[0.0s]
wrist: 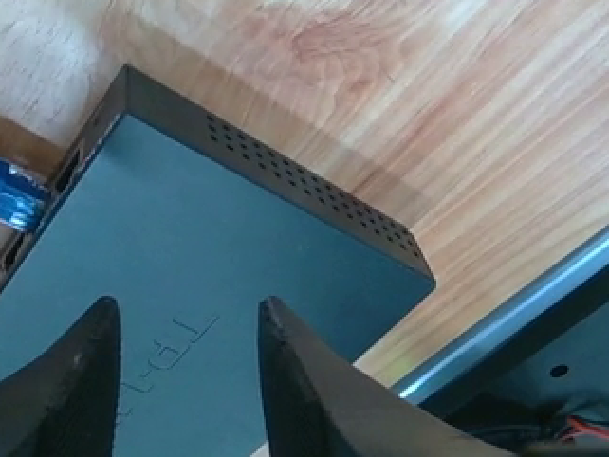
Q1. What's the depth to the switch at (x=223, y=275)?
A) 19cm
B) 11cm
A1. A)

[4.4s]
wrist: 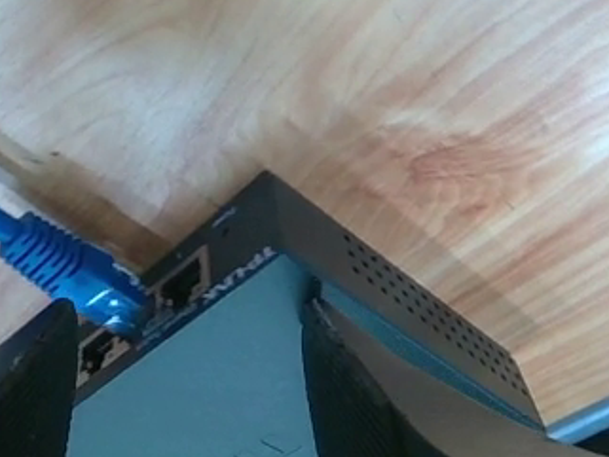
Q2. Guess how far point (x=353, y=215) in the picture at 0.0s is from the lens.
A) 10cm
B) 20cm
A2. B)

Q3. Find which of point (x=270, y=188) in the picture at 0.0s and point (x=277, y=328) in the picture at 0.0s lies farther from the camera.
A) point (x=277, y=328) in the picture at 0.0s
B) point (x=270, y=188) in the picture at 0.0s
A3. B)

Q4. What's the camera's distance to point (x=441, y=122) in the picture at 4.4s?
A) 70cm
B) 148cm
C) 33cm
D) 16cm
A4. D)

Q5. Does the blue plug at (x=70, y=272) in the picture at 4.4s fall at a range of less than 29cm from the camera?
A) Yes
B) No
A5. A)

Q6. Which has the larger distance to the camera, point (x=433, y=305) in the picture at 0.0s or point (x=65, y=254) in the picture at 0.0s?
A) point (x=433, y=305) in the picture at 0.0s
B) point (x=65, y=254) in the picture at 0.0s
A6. A)

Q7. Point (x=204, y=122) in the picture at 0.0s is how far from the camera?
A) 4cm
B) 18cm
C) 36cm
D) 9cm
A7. B)

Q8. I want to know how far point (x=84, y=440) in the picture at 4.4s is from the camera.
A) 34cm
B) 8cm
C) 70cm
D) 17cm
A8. D)

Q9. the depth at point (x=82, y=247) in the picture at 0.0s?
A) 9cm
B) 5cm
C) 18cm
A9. C)

